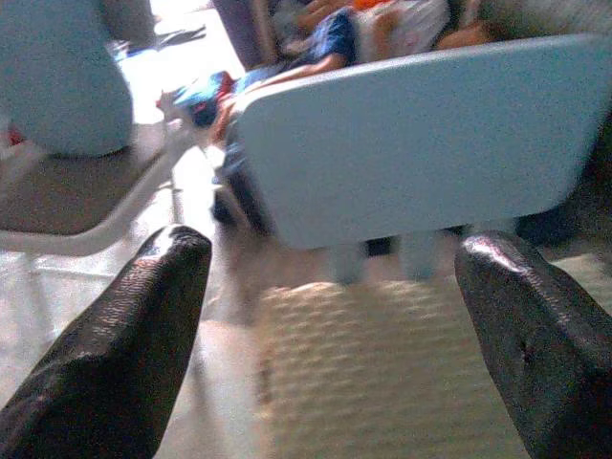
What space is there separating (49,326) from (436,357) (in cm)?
94.5

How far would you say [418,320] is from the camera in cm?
40.5

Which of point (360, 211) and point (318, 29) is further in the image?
point (318, 29)

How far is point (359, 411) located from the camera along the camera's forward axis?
35.2cm

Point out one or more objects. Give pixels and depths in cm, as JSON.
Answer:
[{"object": "pillow", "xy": [382, 362], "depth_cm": 37.8}]

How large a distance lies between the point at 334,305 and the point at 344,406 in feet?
0.356

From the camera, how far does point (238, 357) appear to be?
0.834 metres

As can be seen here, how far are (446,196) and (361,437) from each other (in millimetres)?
251

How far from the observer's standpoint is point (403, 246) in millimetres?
453

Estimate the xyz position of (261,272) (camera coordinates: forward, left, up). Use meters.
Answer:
(0.966, 0.122, -0.105)

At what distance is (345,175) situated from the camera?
0.391 metres

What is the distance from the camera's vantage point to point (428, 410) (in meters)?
0.347

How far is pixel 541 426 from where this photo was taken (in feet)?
0.218

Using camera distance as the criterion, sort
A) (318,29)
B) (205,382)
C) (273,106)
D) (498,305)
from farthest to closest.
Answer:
(318,29), (205,382), (273,106), (498,305)

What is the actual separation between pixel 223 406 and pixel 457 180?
0.639 metres

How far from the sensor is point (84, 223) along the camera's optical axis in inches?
23.81

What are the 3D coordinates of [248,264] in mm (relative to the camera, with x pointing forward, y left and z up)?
(987, 159, -88)

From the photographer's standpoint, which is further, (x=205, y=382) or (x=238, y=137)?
(x=205, y=382)
